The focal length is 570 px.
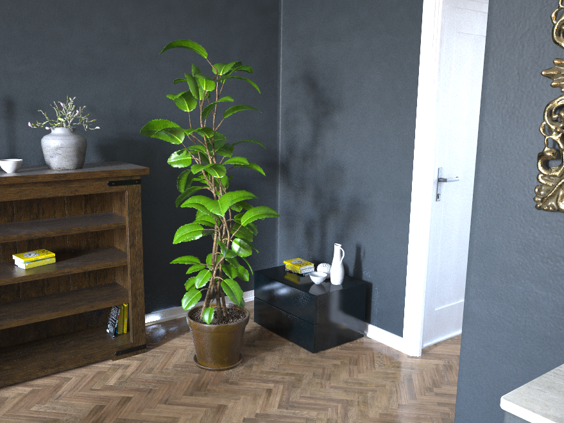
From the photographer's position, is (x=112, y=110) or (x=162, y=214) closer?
(x=112, y=110)

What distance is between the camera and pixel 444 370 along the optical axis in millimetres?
3409

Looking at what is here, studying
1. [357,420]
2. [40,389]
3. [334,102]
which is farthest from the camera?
[334,102]

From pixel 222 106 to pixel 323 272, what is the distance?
1400 mm

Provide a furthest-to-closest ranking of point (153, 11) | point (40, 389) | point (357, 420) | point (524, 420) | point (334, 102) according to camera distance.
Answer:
point (334, 102) > point (153, 11) > point (40, 389) > point (357, 420) > point (524, 420)

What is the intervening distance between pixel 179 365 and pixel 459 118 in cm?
231

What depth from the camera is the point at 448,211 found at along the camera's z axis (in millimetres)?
3688

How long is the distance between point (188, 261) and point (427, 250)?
143 cm

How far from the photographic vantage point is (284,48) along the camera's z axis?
14.2 feet

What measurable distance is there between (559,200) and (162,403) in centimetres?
221

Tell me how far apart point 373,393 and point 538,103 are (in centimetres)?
197

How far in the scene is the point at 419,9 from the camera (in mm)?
3324

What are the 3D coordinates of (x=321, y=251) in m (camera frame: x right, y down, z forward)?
(0.29, 0.30, 4.23)

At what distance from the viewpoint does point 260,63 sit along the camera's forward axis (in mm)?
4266

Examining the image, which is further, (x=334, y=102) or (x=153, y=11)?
(x=334, y=102)

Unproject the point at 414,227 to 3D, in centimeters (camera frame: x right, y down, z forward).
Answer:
(80, 10, 347)

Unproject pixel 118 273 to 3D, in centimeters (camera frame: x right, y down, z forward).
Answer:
(-108, 41, 372)

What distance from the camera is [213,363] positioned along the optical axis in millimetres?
3336

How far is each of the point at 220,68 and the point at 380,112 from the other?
1.05 metres

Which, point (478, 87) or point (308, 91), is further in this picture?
point (308, 91)

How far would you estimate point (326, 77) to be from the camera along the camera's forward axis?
3.99 meters

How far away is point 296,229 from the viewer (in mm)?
4434

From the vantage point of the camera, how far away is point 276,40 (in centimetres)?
432
